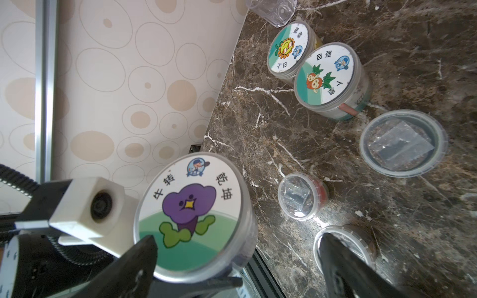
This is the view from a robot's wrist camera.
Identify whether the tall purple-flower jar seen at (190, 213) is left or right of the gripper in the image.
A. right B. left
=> B
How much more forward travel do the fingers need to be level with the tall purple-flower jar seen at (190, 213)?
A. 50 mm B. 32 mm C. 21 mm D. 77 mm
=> B
